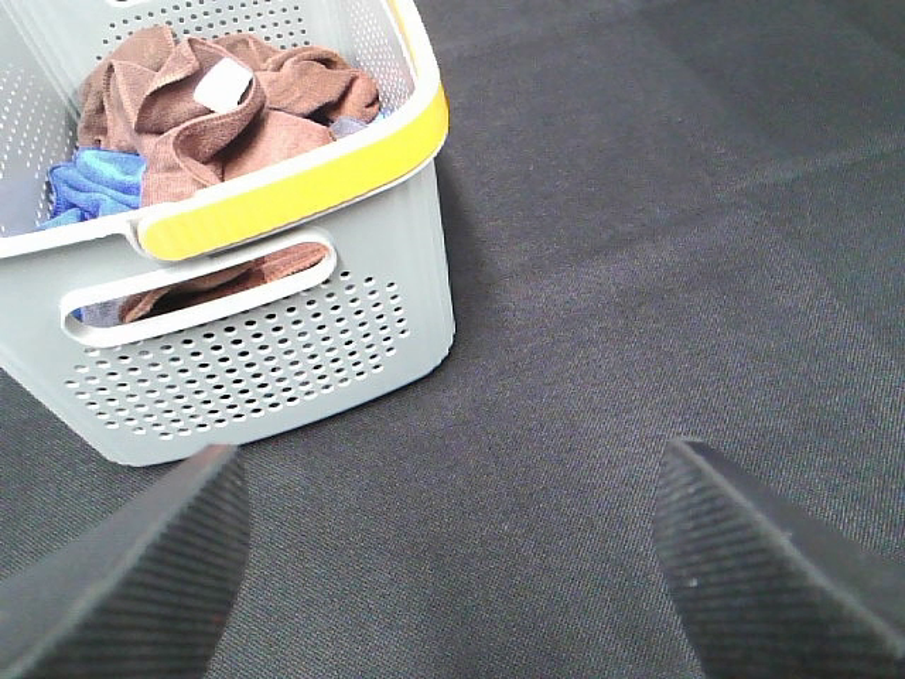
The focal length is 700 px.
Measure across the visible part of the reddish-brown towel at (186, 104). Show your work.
Real size ≈ 20.6 cm
Opposite edges: (83, 145), (328, 50)
Apparent size = sqrt((328 - 83)^2 + (145 - 50)^2) = 263 px
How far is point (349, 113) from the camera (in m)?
0.544
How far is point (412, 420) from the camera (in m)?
0.425
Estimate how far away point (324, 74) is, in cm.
54.5
